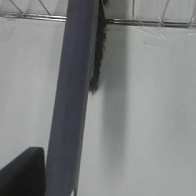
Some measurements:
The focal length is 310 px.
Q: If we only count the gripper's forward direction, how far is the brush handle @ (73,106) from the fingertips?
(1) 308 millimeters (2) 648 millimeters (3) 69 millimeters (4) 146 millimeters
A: 4
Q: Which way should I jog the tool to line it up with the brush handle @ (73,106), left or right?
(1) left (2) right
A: 1
